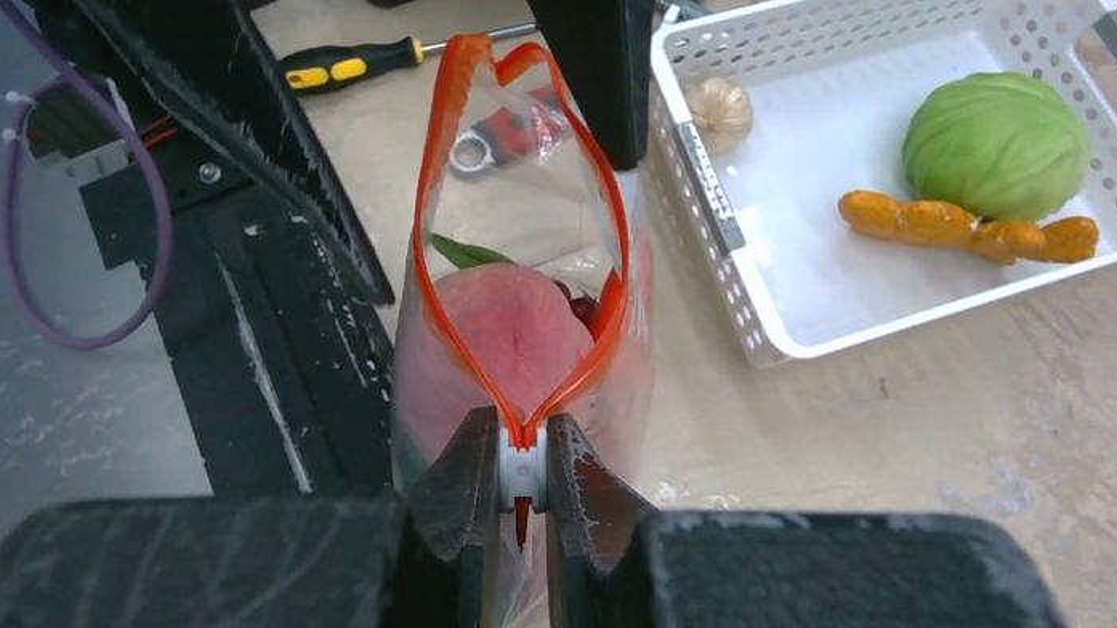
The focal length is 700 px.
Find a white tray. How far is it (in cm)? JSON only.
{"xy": [837, 52], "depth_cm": 49.2}
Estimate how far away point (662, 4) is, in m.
0.513
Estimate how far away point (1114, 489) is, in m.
0.407
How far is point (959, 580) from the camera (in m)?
0.032
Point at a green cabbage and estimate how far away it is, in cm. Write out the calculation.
Location: (997, 140)
Endpoints: (979, 213), (1018, 75)
Span in the image = sqrt((1018 - 979)**2 + (213 - 75)**2) = 143 px
Actual span ~ 8.7 cm
Depth = focal length * actual span / span in the image = 700 * 8.7 / 143 = 42.6 cm
